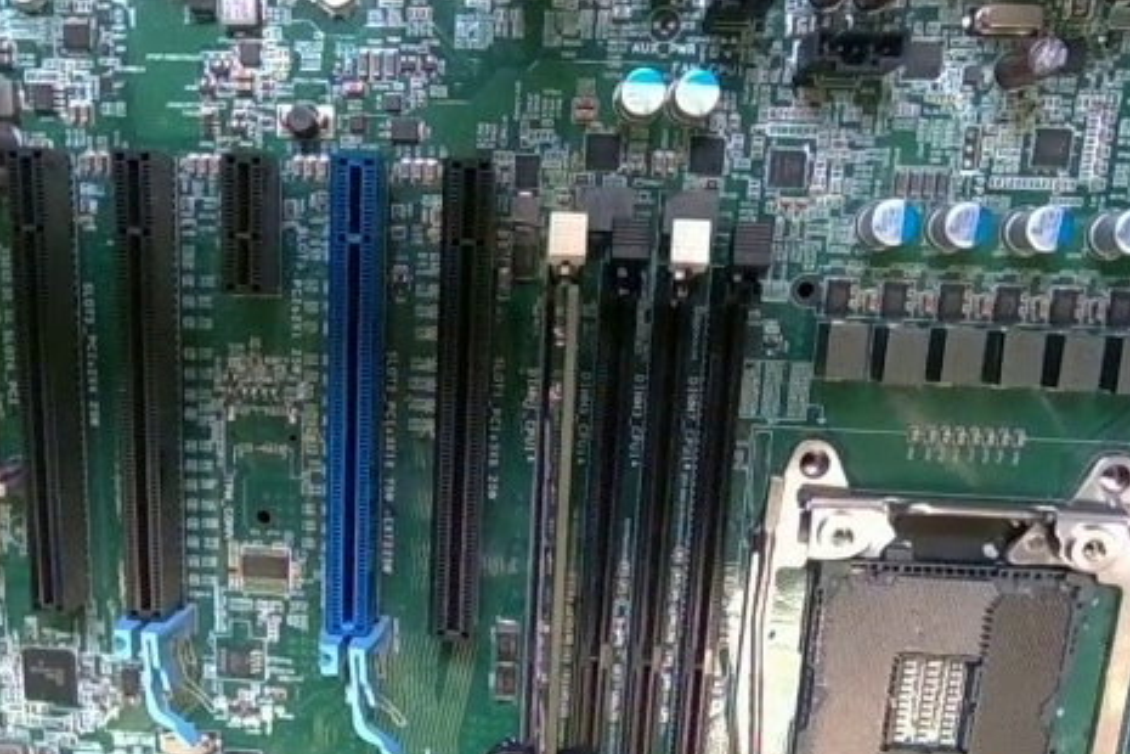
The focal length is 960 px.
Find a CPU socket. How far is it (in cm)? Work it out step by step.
Location: (944, 674)
Endpoints: (740, 634), (1127, 690)
Apparent span = √((1127 - 740)² + (690 - 634)²) = 391 px
Actual span ≈ 7.7 cm
Depth = focal length × actual span / apparent span = 960 × 7.7 / 391 = 18.9 cm
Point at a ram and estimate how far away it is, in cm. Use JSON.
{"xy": [555, 526], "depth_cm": 18.5}
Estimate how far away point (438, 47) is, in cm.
17.3
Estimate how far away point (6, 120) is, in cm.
18.1
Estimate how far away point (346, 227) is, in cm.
17.2
